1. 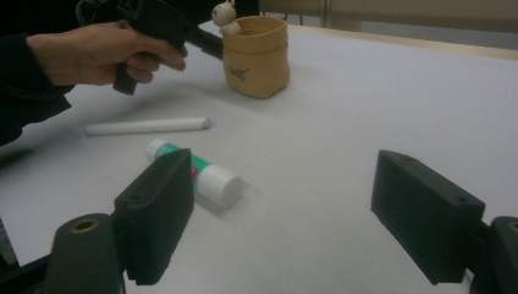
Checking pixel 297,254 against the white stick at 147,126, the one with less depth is pixel 297,254.
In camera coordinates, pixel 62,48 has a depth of 26 cm.
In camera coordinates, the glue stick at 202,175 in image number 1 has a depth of 20 cm.
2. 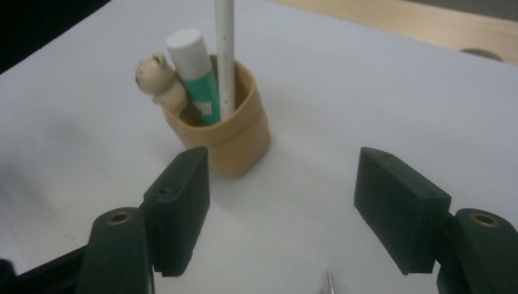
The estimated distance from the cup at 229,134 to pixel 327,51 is 19 cm.
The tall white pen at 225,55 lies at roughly 19 cm from the camera.
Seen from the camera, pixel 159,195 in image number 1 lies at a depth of 7 cm.
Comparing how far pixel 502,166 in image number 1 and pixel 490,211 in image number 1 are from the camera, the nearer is pixel 490,211 in image number 1.
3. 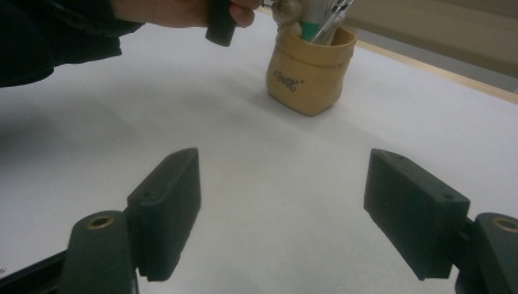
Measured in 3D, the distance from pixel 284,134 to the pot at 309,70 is 7 cm.
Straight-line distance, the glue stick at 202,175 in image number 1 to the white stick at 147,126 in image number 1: 13 cm.
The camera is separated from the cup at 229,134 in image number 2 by 18 cm.
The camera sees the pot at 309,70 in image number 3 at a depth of 25 cm.
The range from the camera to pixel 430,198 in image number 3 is 7 cm.
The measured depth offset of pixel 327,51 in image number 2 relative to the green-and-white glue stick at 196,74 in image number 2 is 12 cm.
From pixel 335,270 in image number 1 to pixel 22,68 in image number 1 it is 31 cm.
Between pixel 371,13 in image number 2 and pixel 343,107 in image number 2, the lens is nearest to pixel 343,107 in image number 2.
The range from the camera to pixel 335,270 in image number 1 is 16 cm.
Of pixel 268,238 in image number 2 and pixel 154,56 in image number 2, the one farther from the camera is pixel 268,238 in image number 2.
